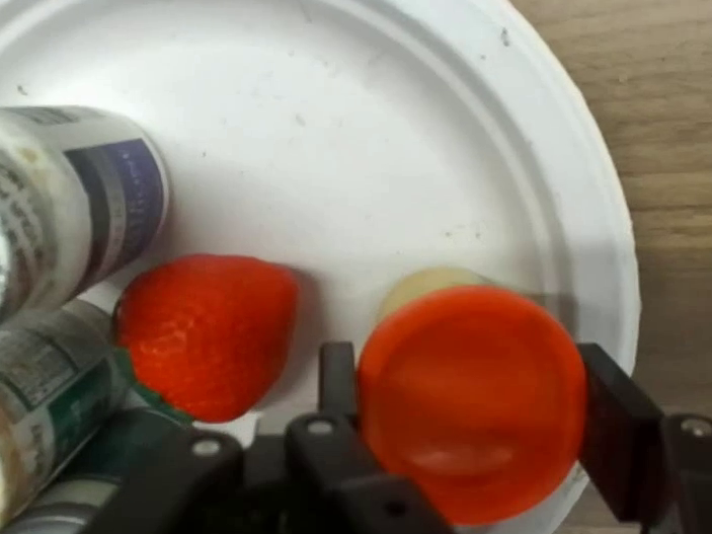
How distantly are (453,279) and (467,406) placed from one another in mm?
48

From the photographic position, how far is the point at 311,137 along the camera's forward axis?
20.0 centimetres

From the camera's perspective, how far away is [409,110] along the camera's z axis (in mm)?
193

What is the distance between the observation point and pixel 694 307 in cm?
20.7

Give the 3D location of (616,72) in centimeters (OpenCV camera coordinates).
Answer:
(6.6, -5.0, 19.4)

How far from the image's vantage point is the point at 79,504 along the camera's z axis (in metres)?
0.164

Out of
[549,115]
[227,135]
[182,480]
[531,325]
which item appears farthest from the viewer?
[227,135]

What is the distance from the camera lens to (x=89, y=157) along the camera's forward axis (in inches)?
6.29

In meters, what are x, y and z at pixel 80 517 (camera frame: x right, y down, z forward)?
(-0.061, 0.055, 0.160)

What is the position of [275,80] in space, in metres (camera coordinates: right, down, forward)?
(-0.021, -0.049, 0.196)

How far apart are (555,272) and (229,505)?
0.110 m

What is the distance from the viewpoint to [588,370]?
15.4cm

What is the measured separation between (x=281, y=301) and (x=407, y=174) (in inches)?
1.89

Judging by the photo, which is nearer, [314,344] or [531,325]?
[531,325]

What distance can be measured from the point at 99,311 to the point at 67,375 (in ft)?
0.122

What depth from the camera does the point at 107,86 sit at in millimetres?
200

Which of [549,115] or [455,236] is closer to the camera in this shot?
[549,115]

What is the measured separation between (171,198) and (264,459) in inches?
4.12

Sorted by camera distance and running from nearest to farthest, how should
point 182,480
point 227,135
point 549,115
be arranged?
point 182,480, point 549,115, point 227,135

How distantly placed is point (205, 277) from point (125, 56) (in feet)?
0.213

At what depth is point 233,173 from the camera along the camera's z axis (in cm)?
20.4

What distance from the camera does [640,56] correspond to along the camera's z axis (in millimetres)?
193

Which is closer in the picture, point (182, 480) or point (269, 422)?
point (182, 480)
